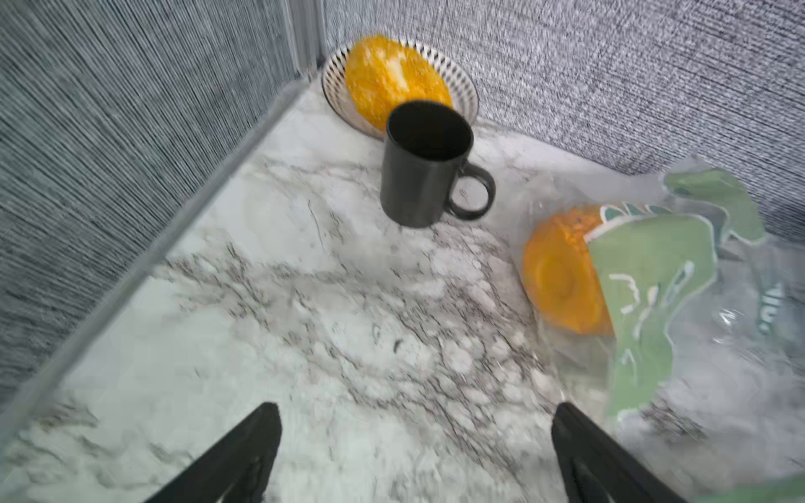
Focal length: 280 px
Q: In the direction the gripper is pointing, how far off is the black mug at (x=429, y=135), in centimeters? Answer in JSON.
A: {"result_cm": 24.9}
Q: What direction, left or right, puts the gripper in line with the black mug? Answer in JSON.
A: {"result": "right"}
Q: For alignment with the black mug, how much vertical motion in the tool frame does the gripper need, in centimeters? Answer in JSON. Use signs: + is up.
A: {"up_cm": 6.1}
